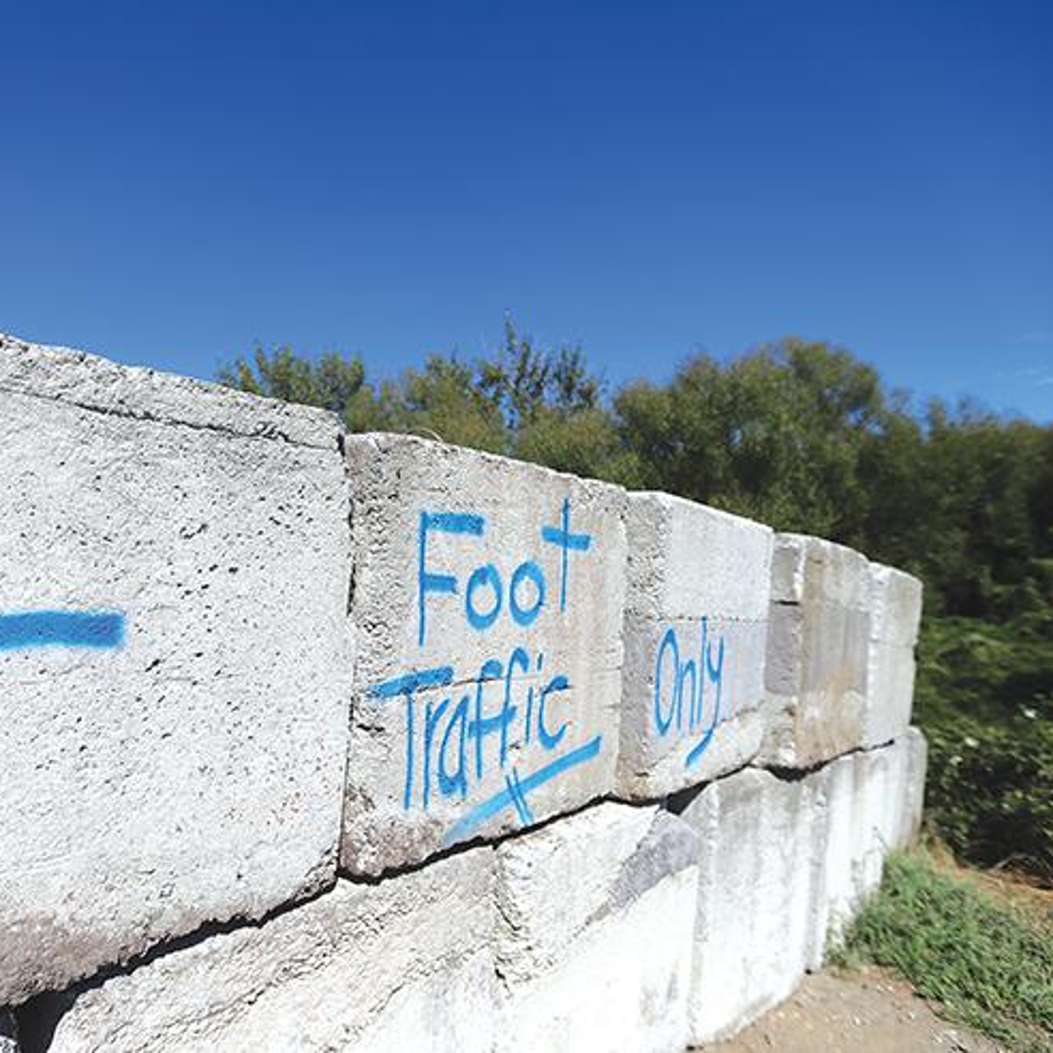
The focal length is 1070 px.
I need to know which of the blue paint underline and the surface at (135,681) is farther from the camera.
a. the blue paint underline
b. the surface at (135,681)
a
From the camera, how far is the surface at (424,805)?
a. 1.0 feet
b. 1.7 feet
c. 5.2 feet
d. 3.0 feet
c
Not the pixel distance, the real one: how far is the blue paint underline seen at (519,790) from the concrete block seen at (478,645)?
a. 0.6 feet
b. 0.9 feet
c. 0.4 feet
b
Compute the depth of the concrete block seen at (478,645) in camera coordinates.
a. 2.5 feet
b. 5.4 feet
b
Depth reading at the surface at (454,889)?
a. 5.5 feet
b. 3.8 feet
a
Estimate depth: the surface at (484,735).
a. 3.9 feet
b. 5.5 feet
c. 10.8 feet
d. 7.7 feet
b
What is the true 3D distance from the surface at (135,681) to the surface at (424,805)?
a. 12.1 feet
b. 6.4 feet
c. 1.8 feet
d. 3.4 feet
c
